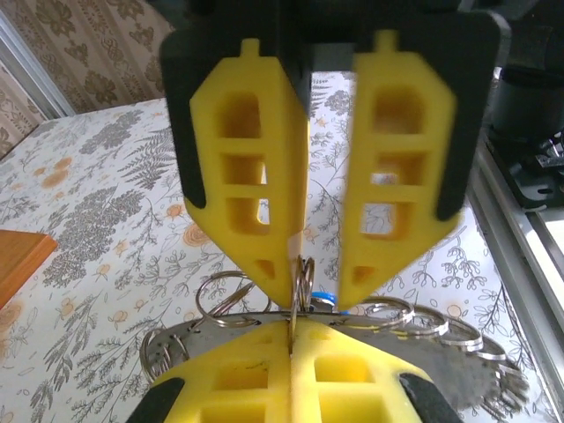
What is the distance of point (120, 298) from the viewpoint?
31.3 cm

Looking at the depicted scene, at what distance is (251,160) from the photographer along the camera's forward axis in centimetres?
8.8

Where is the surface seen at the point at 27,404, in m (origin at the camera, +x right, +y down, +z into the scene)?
(-0.196, 0.147, 0.259)

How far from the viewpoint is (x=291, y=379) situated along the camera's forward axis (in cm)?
6.3

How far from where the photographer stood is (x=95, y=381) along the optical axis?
26.0 centimetres

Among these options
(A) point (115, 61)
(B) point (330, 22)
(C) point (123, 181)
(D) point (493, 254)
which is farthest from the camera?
(A) point (115, 61)

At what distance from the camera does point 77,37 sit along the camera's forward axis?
623mm

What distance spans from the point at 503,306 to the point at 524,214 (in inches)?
3.66

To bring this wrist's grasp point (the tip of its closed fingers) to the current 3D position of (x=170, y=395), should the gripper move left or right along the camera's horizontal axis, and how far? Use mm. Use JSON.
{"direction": "left", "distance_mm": 22}

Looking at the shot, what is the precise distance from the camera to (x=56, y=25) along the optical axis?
612 mm

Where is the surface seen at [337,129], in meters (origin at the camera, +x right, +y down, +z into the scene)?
(0.065, -0.102, 0.425)

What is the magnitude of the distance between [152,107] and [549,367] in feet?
2.071

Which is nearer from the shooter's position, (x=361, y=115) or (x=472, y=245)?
(x=361, y=115)

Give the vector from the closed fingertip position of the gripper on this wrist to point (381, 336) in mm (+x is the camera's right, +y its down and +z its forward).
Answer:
(25, 0, 0)

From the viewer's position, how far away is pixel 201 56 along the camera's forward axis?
0.071 m

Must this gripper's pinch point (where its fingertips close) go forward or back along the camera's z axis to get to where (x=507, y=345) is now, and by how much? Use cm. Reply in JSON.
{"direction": "forward", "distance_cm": 11.9}

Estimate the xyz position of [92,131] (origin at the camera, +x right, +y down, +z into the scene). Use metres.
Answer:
(-0.338, -0.141, 0.596)

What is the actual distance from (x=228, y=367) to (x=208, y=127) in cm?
5.1

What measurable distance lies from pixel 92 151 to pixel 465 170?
0.589 meters

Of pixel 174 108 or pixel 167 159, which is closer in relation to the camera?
pixel 174 108

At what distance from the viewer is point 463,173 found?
7.0 cm

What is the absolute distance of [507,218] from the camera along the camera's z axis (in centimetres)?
28.3

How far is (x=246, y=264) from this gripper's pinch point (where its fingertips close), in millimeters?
25

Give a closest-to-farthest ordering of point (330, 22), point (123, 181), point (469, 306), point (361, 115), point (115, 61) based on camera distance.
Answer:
point (361, 115) < point (330, 22) < point (469, 306) < point (123, 181) < point (115, 61)

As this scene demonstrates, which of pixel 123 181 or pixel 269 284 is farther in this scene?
pixel 123 181
